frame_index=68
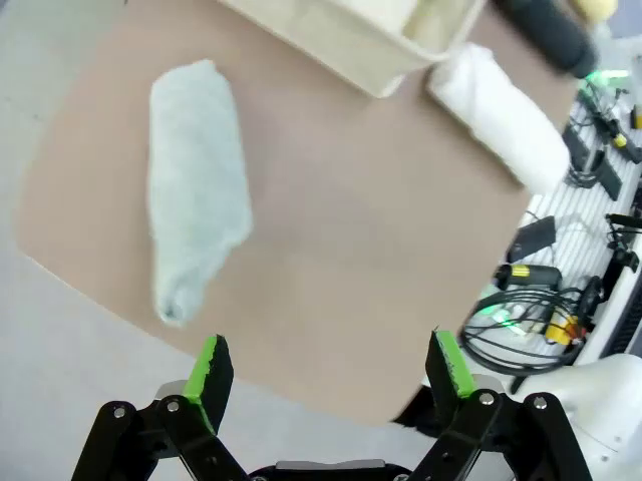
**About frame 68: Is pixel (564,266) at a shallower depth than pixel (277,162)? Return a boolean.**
false

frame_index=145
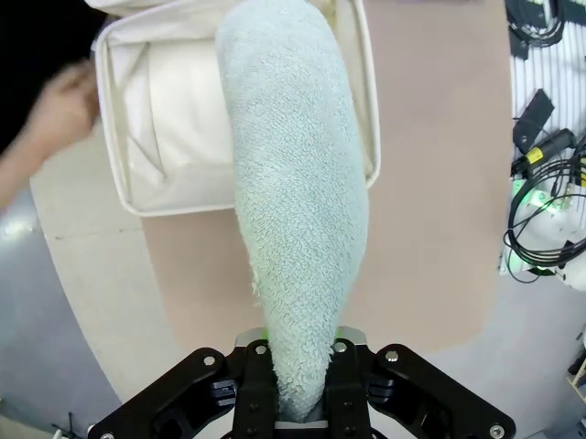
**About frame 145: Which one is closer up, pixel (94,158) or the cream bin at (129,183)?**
the cream bin at (129,183)

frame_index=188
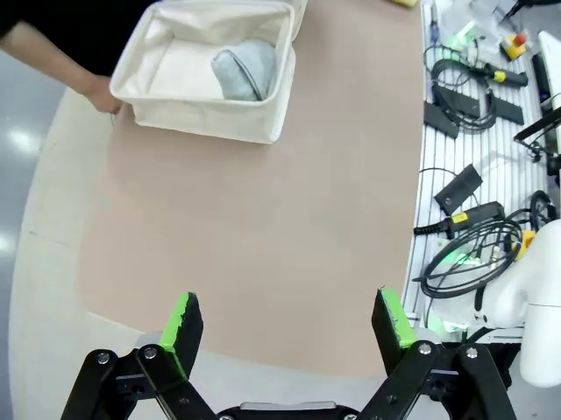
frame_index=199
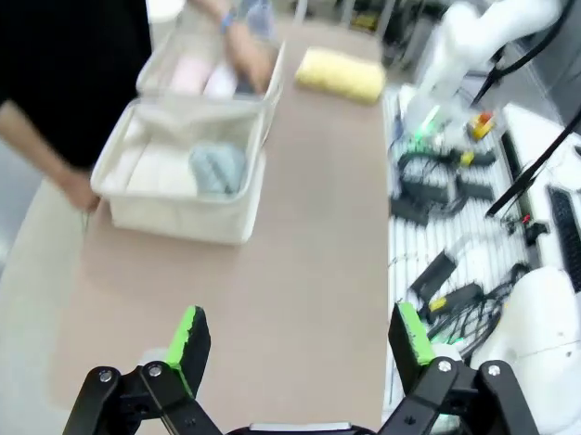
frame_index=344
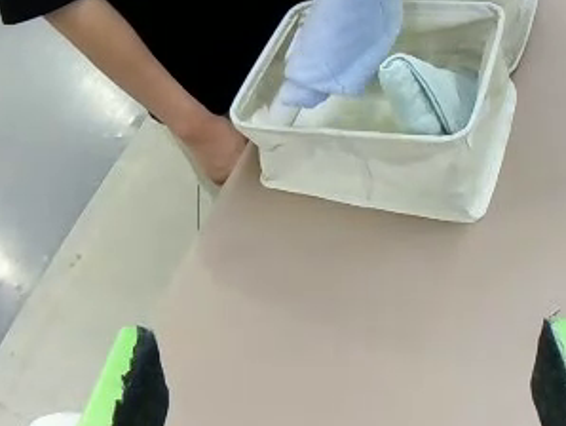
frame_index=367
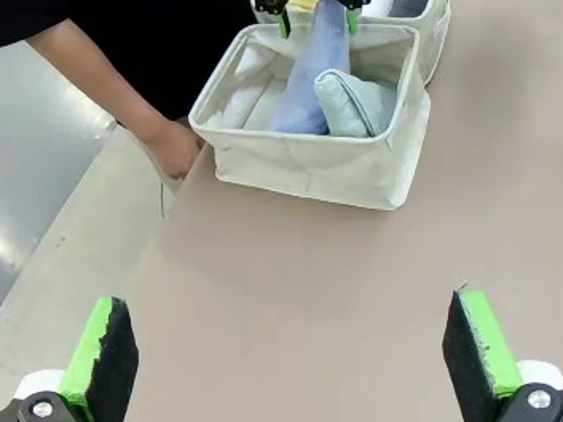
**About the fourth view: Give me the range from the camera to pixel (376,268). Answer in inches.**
about 24.2 in

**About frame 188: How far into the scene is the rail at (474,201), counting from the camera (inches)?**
about 27.2 in

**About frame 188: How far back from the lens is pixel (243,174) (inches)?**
about 21.3 in

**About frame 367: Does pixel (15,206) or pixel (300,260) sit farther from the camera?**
pixel (15,206)

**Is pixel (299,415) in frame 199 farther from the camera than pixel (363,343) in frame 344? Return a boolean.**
false

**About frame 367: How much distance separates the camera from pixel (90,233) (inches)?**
about 81.9 in

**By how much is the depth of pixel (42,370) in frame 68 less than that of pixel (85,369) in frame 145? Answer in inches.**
20.9 in

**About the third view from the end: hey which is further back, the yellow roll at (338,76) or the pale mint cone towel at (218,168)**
the yellow roll

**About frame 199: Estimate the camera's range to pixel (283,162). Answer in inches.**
about 28.0 in

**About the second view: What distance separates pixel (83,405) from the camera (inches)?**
about 73.4 in

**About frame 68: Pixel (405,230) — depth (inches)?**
about 17.3 in

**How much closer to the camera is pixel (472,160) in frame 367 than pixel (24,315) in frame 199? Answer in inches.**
20.7 in

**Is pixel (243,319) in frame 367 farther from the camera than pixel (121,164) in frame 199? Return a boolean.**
true

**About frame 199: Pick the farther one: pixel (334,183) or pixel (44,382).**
pixel (44,382)

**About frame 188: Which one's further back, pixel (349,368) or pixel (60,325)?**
pixel (60,325)

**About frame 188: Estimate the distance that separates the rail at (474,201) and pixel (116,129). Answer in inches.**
about 32.4 in

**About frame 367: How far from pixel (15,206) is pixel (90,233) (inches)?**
about 17.6 in

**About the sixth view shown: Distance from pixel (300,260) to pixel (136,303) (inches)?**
about 9.0 in

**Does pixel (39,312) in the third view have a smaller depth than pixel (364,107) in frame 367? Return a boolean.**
false

